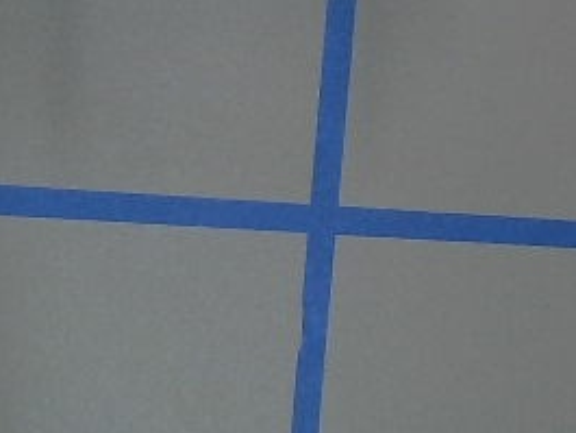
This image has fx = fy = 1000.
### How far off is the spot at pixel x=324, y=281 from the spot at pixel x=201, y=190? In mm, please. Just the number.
54

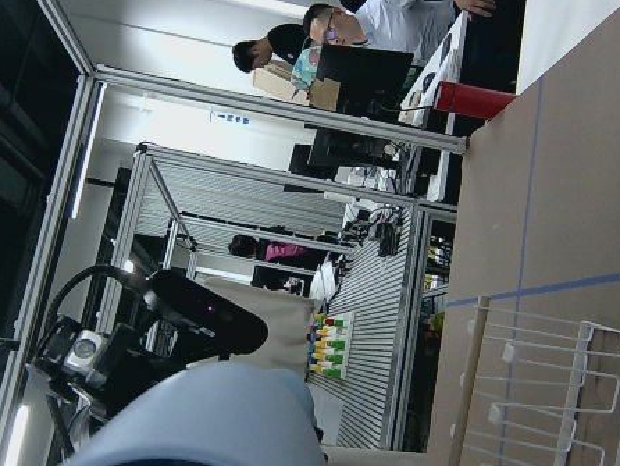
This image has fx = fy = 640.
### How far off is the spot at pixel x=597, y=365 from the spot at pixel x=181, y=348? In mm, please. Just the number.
598

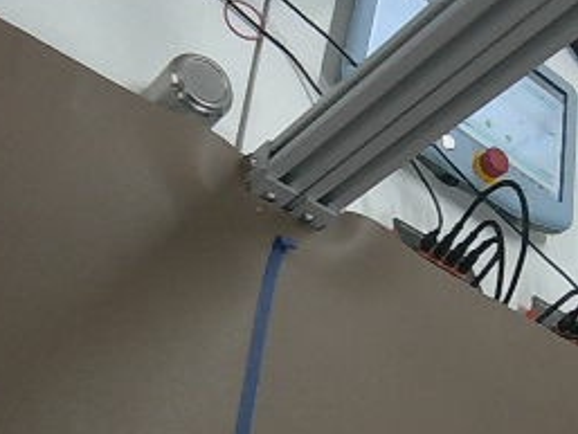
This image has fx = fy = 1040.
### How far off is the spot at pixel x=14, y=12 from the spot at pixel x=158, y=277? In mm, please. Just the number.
274

